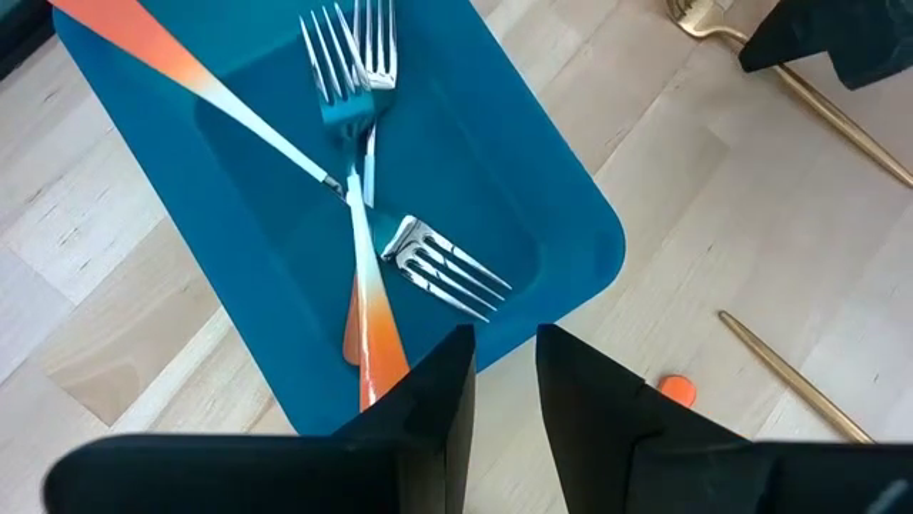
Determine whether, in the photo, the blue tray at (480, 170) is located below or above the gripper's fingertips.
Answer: above
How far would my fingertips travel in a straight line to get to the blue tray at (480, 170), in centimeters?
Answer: roughly 13.2 cm
